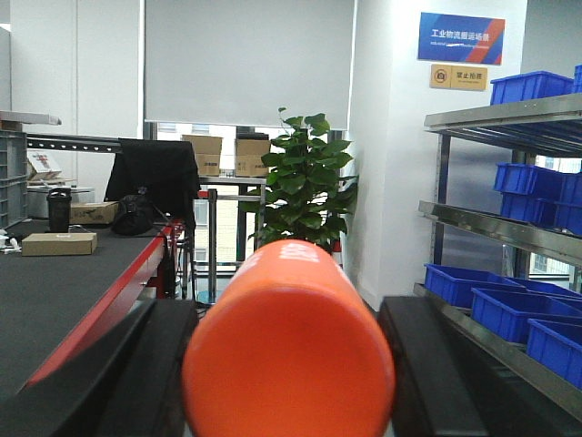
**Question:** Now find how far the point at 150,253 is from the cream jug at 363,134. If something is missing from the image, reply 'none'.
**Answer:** none

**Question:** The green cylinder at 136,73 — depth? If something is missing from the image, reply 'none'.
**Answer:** none

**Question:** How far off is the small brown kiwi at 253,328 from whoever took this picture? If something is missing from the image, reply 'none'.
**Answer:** none

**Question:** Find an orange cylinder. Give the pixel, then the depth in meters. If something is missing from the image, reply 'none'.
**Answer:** 290,350, 0.10 metres

